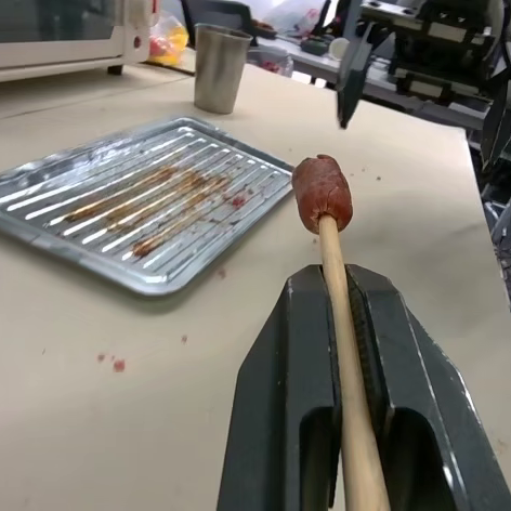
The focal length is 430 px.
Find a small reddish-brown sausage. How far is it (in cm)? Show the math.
Pixel: (319, 185)
Edges: (297, 200), (348, 188)
Size in pixels = sqrt((348 - 297)^2 + (200 - 188)^2) = 52 px
Physical size ≈ 1.7 cm
Depth = focal length * physical size / size in pixels = 430 * 1.7 / 52 = 14.1 cm
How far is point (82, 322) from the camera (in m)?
0.200
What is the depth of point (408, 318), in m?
0.074
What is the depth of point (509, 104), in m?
0.241
